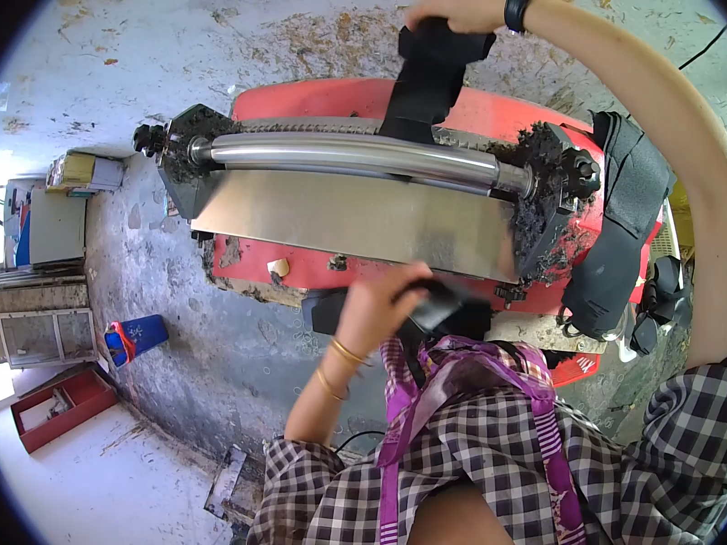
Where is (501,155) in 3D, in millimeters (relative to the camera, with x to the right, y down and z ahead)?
(187, -162, 327)

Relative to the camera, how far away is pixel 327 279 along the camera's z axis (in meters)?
0.562

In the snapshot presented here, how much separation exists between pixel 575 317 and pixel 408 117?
36.8 centimetres

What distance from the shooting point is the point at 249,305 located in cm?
141.8

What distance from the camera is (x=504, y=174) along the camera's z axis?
269mm

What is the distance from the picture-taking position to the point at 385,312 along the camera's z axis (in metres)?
0.295

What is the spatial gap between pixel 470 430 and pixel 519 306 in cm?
36.0

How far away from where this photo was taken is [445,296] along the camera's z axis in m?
0.325

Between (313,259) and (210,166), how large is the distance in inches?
10.82

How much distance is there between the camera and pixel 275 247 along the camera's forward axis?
58.0 cm

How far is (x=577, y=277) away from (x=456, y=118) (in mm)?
376

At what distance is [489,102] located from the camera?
43.8 centimetres

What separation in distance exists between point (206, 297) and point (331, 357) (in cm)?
146.7

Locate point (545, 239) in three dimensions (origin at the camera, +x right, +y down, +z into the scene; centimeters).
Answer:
(19.0, -3.5, 24.6)

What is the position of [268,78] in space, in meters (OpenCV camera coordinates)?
(-0.346, -0.682, 0.769)

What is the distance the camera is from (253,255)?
0.591 m

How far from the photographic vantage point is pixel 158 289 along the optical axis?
59.40 inches
